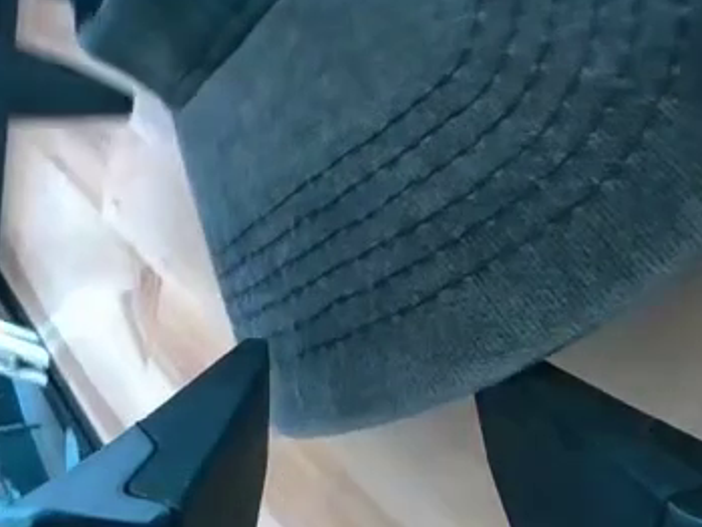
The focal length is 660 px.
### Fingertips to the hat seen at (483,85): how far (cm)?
approximately 5.0cm

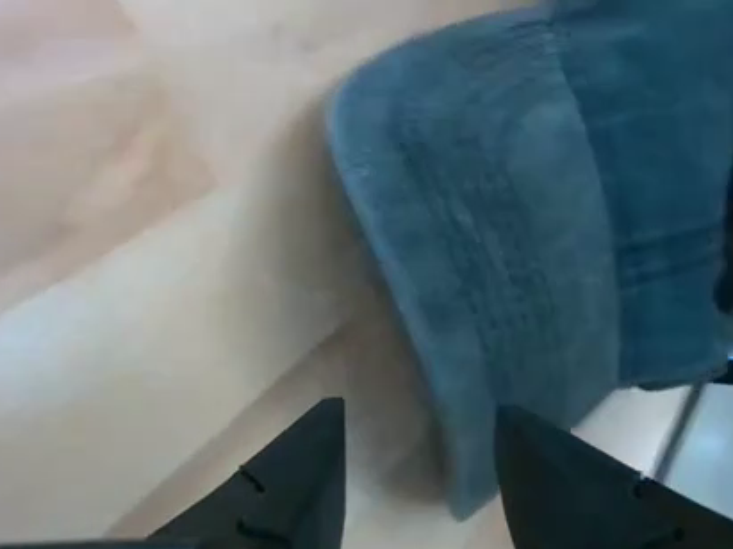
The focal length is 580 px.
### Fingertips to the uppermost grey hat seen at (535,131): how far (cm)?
approximately 8.4cm

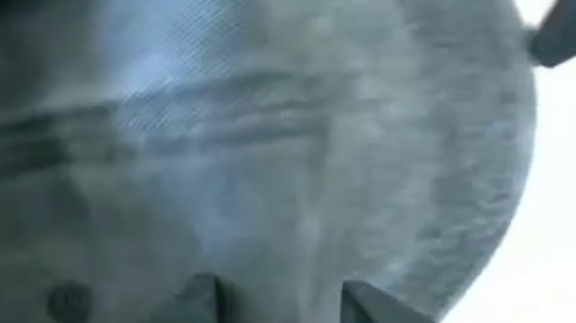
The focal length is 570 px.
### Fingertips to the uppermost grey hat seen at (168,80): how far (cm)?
approximately 6.0cm

